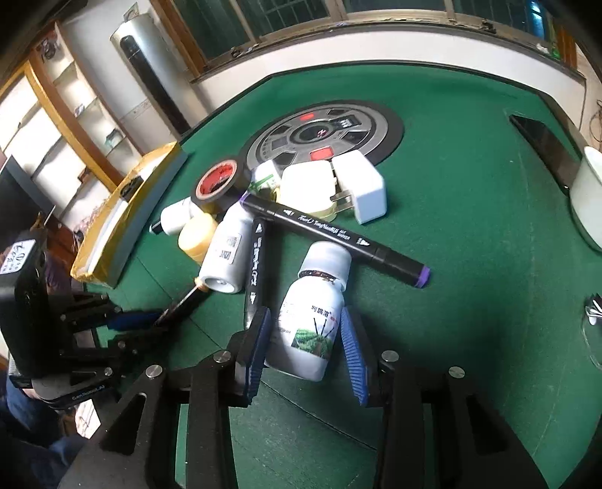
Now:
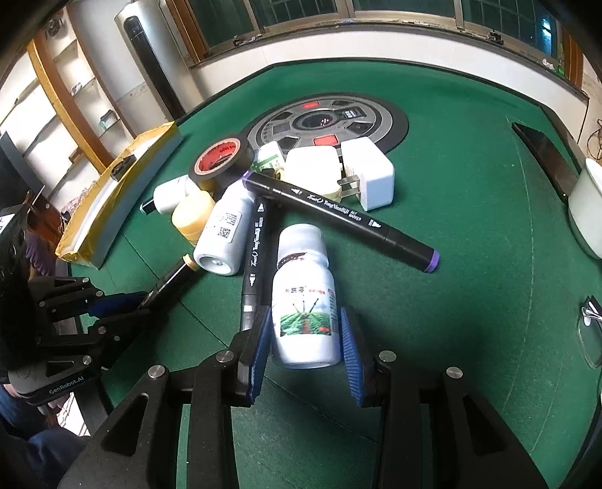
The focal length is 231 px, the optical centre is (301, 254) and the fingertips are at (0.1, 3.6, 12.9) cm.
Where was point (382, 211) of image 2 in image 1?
[377, 223]
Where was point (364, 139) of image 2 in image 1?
[355, 153]
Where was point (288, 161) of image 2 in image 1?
[284, 180]
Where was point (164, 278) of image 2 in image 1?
[178, 299]
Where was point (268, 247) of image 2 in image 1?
[268, 265]
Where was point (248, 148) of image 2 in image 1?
[245, 169]
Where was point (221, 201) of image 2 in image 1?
[222, 224]
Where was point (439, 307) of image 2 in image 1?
[434, 317]
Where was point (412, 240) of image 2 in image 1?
[401, 256]
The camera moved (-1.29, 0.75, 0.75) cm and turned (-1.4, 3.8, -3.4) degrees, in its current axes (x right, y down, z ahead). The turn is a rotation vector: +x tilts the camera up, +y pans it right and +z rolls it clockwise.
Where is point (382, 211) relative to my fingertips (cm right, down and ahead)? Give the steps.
Same point in image 1: (377, 223)
Lens distortion: small
Corrected for the turn = (377, 223) rotated by (1.4, -3.8, 3.4) degrees = (362, 222)
Shift in x = 362 - 382 = -20 px
Pixels from centre = 362 - 301 = 61 px
Depth = (focal length · move right - pixels from centre · move ahead) / shift = (231 · (-1.29) - 61 · 0.75) / (-20) = (-297.99 - 45.75) / (-20) = -343.74 / (-20) = 17.2 cm
Right of the camera ≈ 6.4 cm
Down from the camera ≈ -3.4 cm
Offset = (right, down, depth) - fingertips = (6.4, -3.4, 17.2) - (0.1, 3.6, 12.9) = (6.3, -7.0, 4.3) cm
Between the fingers? no
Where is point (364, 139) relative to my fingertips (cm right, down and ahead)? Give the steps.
Same point in image 1: (355, 153)
Lens distortion: too large to triangulate
Estimated depth ≈ 16.2 cm
Right of the camera ≈ 5.0 cm
Down from the camera ≈ -9.1 cm
Offset = (right, down, depth) - fingertips = (5.0, -9.1, 16.2) - (0.1, 3.6, 12.9) = (4.9, -12.7, 3.3) cm
Between the fingers? no
